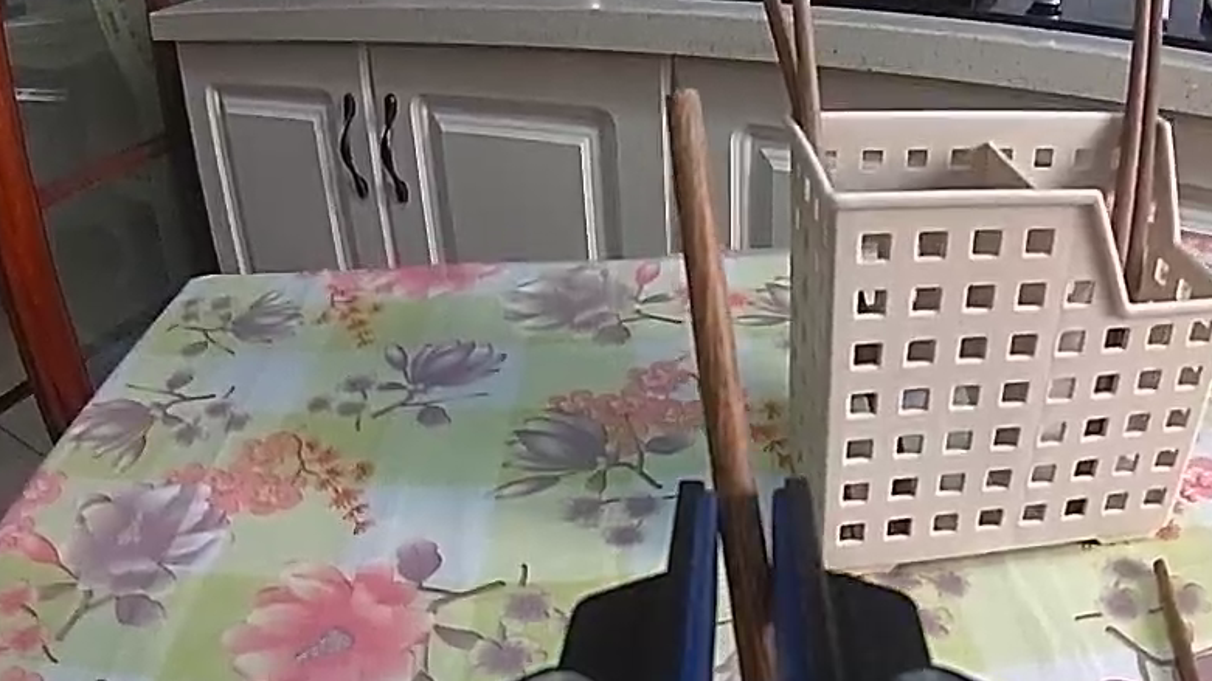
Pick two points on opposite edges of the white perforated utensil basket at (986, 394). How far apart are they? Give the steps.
Real size ≈ 16.1 cm
Edge pixels: (1013, 114), (1013, 548)
Size in pixels = 548 - 114 = 434 px
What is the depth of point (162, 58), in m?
1.304
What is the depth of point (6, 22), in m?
1.002
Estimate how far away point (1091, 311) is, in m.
0.290
